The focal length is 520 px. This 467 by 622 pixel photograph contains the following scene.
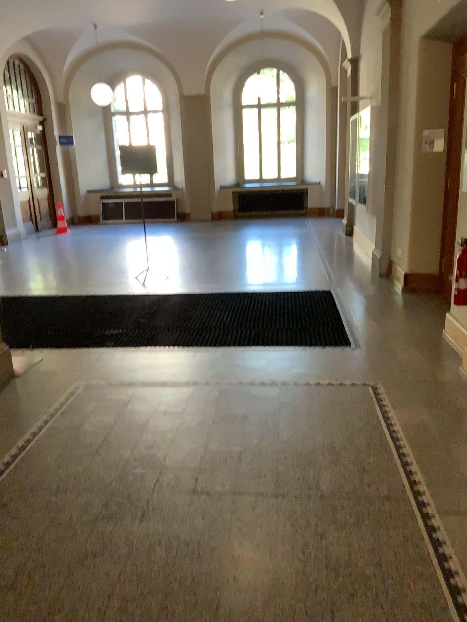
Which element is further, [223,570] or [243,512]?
[243,512]

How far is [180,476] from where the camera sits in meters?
2.59

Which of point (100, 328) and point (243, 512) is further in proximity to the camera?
point (100, 328)

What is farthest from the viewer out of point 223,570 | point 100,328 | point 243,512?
point 100,328

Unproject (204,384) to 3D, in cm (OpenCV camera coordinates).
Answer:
(-20, 56, 364)

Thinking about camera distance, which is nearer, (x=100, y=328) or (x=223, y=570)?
(x=223, y=570)

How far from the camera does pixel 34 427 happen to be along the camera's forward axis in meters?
3.11

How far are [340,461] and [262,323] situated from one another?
2296 millimetres

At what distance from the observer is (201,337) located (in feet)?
15.0

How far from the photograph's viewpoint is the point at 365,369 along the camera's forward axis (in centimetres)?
379

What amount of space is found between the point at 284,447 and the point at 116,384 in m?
1.43

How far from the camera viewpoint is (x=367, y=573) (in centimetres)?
195

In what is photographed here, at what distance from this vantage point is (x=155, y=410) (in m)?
3.28

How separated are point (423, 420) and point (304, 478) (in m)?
0.92

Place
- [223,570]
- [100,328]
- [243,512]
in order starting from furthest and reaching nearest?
[100,328] → [243,512] → [223,570]

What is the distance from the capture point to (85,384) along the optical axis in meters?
3.71

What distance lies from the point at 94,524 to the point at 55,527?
0.55ft

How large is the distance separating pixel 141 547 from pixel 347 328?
9.86 feet

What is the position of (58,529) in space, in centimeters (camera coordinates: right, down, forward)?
(-75, 97, 225)

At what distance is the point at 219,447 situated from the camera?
2836mm

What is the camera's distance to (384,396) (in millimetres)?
3352

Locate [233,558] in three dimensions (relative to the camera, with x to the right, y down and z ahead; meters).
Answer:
(0.00, 1.00, 2.04)

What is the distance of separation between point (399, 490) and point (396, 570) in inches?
19.7
